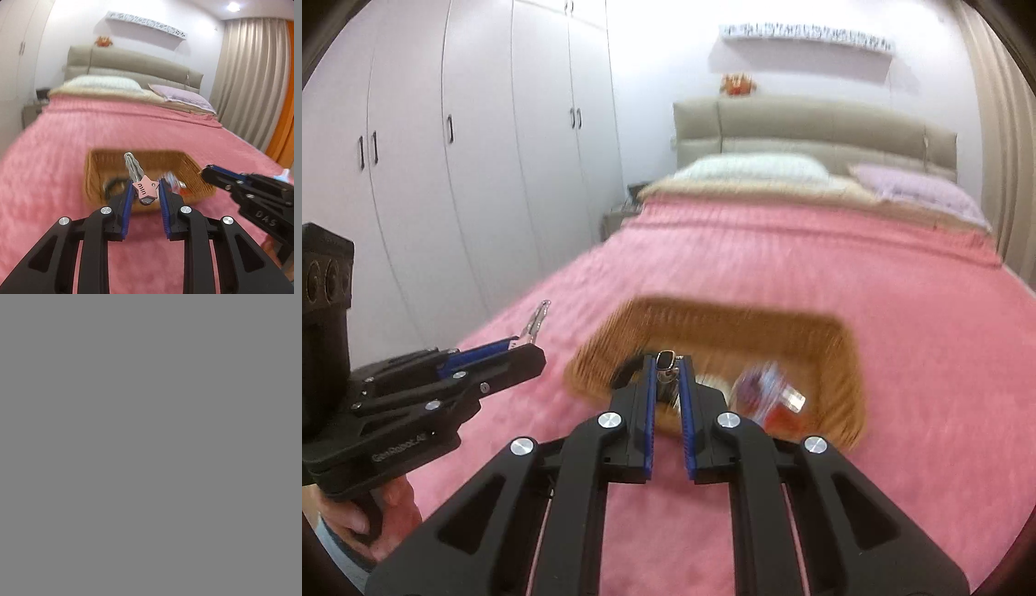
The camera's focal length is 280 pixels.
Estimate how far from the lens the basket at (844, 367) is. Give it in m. ~0.243 meters
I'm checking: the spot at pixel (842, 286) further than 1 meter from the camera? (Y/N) N
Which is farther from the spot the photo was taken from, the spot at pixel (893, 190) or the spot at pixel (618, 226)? The spot at pixel (618, 226)
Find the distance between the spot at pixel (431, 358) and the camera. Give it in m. ~0.134 meters
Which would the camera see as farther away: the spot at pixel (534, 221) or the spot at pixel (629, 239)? The spot at pixel (534, 221)
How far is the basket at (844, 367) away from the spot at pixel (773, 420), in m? ~0.091 meters
